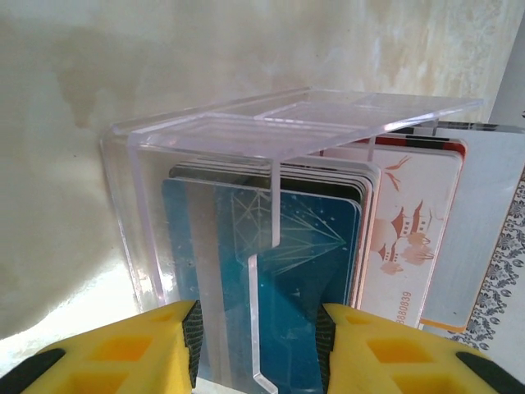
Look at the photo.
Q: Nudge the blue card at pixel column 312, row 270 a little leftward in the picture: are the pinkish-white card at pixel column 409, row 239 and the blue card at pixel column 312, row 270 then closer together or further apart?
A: further apart
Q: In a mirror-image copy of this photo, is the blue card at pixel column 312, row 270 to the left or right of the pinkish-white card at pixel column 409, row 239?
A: right
